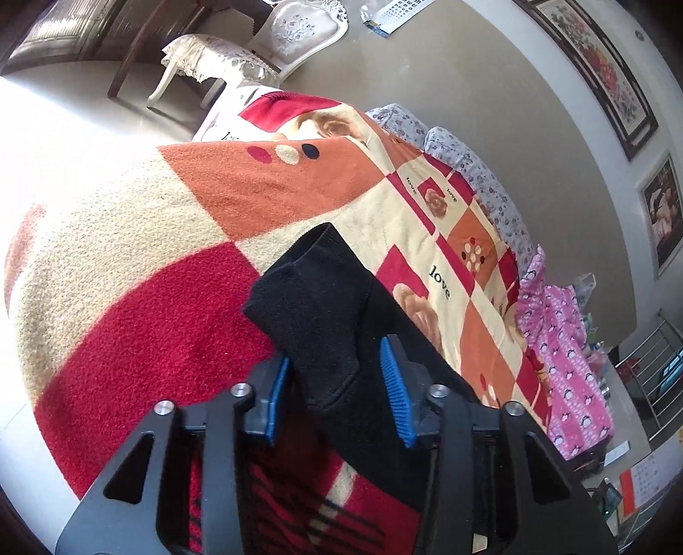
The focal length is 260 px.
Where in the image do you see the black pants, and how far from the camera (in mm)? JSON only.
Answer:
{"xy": [318, 308], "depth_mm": 137}

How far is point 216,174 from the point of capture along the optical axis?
170 millimetres

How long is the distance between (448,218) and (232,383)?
86.0cm

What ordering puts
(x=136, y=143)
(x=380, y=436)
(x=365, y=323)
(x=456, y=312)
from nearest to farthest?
(x=380, y=436), (x=365, y=323), (x=456, y=312), (x=136, y=143)

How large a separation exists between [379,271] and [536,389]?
0.59m

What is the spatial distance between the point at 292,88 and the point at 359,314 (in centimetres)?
165.1

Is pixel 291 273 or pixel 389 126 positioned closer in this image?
pixel 291 273

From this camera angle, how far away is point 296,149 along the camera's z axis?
0.30 m

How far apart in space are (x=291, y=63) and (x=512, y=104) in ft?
4.12

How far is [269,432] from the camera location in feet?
0.21

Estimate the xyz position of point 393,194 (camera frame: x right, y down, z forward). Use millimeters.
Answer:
(91, -136, 406)

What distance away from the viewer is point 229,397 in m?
0.07

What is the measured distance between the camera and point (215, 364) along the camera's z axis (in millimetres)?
98

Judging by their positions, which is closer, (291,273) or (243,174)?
(291,273)

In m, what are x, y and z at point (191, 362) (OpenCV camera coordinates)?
(-0.059, 0.034, 0.090)

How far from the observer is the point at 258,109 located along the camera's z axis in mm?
455

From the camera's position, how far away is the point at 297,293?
0.13 meters

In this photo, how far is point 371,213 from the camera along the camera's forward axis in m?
0.36
